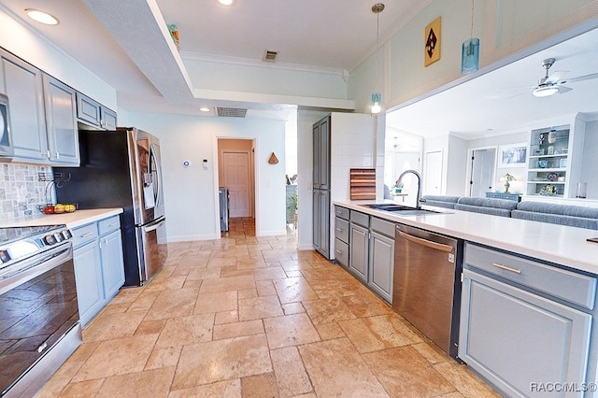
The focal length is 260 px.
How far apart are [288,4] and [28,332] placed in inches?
120

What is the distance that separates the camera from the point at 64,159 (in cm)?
233

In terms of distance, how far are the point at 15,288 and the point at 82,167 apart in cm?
171

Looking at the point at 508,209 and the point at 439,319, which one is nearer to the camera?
the point at 439,319

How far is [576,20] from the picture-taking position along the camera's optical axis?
1.35 m

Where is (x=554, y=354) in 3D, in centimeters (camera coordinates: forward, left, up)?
(114, -114, -69)

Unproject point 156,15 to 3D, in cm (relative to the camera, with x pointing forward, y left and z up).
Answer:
(176, 98, 127)

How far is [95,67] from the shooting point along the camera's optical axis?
2854mm

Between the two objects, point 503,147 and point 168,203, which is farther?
point 503,147

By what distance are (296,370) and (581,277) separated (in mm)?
1522

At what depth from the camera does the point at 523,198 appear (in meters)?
6.19

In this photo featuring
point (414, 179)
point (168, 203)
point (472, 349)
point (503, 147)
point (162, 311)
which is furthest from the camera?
point (414, 179)

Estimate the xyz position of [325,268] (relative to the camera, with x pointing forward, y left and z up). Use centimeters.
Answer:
(344, -36, -94)

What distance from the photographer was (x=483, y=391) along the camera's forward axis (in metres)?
1.46

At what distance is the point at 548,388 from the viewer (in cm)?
117

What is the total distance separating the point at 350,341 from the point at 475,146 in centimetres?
831

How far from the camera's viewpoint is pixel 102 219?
2383 mm

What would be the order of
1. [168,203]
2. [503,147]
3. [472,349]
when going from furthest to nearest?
[503,147]
[168,203]
[472,349]

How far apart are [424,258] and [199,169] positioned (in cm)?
430

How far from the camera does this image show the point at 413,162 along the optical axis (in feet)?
30.5

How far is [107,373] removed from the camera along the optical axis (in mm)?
1627

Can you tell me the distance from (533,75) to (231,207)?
23.4 feet
